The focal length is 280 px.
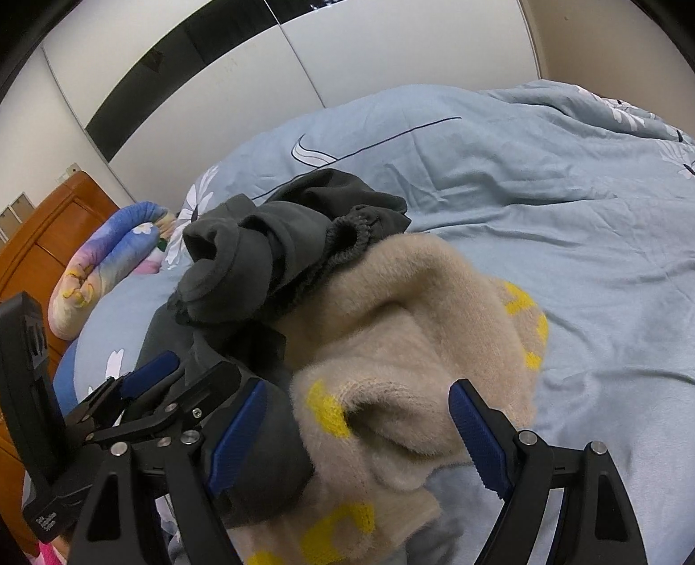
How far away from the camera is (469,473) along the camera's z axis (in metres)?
0.160

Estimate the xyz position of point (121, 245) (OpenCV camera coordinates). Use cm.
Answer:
(-57.4, -10.8, 51.8)

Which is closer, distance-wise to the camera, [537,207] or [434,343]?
[434,343]

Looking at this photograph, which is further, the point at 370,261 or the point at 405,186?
the point at 405,186

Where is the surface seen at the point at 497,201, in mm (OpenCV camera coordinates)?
(196, -110, 313)

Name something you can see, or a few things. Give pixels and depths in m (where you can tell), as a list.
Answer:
- wooden headboard [43, 241]
- rolled colourful blanket [105, 255]
- light blue floral duvet [552, 193]: 0.272 m

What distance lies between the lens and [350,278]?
0.234m

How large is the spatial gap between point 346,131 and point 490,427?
40.1 centimetres

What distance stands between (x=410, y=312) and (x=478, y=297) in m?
0.068

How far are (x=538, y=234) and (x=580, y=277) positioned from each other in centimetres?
7.9

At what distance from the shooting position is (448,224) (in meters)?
0.333

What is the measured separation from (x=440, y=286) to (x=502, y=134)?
10.35 inches

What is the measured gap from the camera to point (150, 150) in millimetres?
863

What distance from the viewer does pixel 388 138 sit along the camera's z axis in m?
0.339

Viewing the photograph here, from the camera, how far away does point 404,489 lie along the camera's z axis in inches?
6.12

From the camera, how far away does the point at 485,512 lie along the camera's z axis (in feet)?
0.425

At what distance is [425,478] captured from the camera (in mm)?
159

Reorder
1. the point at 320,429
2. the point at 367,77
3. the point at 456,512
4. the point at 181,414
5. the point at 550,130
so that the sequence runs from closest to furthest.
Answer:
the point at 181,414
the point at 320,429
the point at 456,512
the point at 550,130
the point at 367,77
